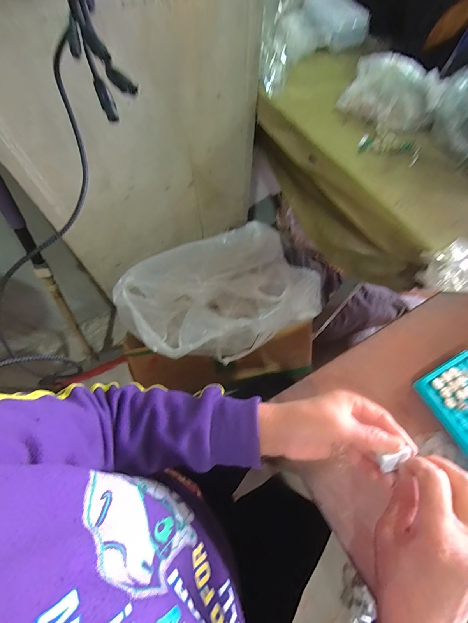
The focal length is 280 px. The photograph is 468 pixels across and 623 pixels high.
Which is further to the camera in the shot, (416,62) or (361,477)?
(416,62)

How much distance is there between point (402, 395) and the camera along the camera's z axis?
13.51 inches

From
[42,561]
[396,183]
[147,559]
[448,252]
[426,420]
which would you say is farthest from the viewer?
[396,183]

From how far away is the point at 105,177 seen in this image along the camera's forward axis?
1.665 feet

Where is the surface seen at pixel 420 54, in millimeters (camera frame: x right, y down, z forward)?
(372, -514, 556)

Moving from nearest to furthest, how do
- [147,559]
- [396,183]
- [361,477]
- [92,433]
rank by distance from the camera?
[147,559] < [92,433] < [361,477] < [396,183]

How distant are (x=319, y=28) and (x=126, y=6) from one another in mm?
485

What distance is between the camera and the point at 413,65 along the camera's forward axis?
47.7cm

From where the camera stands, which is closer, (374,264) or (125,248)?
(374,264)

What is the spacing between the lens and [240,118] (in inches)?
23.07

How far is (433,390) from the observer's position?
1.078 ft

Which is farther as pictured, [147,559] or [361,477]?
[361,477]

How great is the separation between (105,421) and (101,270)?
0.493m

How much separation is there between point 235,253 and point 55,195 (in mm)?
331

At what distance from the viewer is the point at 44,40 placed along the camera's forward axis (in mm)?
336

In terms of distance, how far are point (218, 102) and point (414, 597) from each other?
0.710 m

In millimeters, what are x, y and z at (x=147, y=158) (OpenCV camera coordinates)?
(-168, -297, 540)

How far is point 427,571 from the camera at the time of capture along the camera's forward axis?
18.9cm

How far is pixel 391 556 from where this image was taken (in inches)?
8.15

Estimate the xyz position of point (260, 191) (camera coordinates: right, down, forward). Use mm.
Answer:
(108, -493, 1142)

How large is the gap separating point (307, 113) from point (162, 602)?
0.713 meters

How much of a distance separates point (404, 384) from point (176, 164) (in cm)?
57.7

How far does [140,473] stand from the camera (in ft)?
0.925
